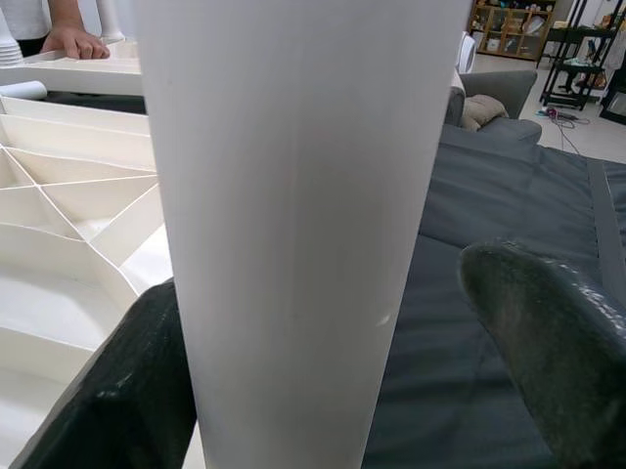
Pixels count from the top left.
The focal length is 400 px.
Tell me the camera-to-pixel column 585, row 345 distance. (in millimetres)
roughly 60 millimeters

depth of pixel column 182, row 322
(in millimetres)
roughly 65 millimeters

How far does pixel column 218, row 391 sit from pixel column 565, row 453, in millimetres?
roughly 59 millimeters

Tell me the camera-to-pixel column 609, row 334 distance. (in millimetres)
roughly 58 millimeters

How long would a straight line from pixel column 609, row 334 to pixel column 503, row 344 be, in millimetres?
roughly 26 millimeters

